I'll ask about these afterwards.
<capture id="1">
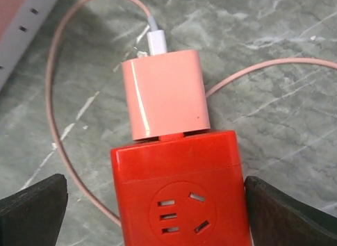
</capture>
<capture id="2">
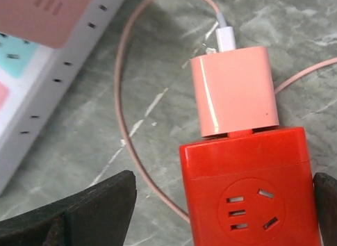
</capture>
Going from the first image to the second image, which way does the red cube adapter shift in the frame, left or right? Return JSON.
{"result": "right"}
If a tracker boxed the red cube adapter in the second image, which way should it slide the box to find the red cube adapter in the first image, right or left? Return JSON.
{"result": "left"}
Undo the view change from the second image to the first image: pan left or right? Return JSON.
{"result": "left"}
